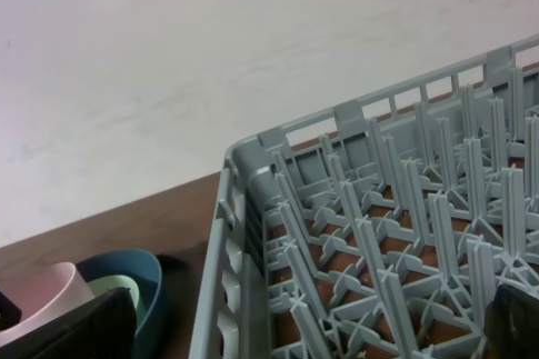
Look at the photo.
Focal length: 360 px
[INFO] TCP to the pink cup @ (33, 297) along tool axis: 17 cm.
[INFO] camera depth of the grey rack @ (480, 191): 31 cm.
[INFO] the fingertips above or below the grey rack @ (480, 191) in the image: Below.
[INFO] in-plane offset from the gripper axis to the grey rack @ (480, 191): 15 cm right, 6 cm down.
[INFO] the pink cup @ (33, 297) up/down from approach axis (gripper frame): 14 cm down.
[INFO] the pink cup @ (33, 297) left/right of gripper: Left.
